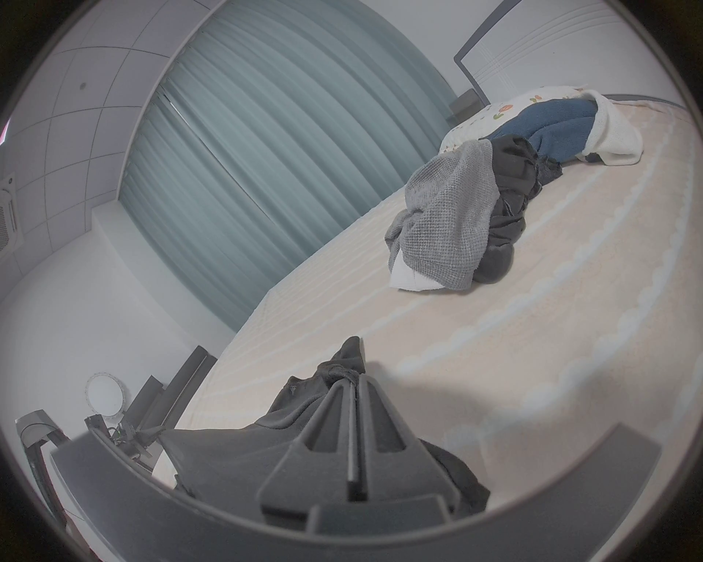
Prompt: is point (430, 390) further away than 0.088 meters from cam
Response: Yes.

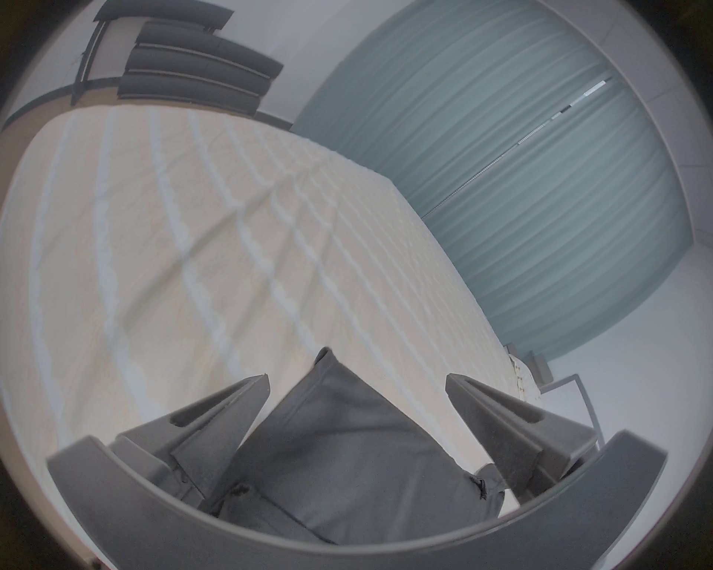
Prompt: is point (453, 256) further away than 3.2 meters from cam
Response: No.

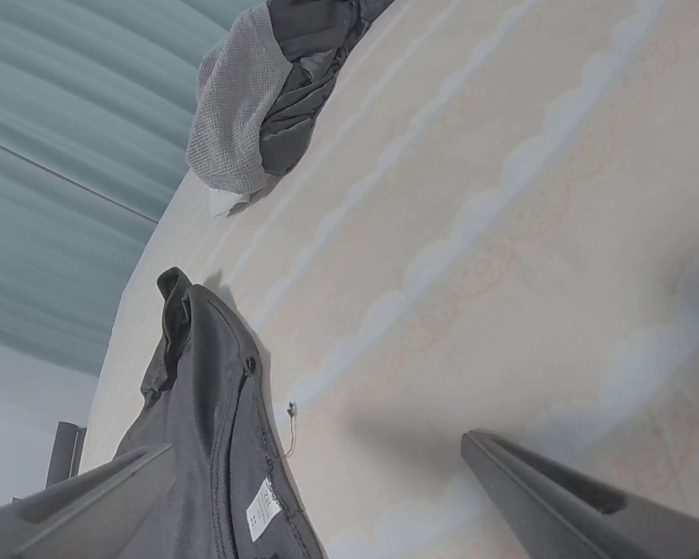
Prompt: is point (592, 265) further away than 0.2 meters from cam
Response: No.

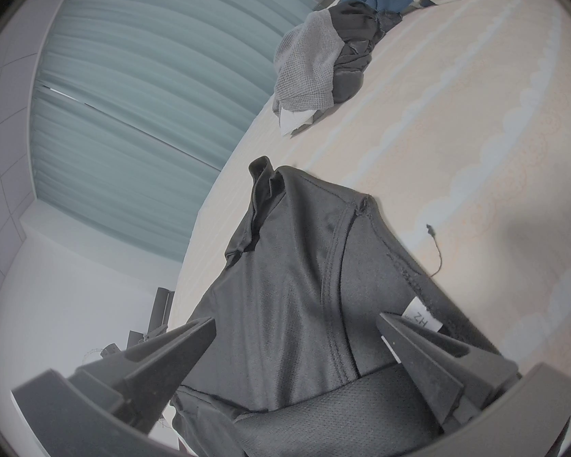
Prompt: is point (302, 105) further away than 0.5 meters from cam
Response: No.

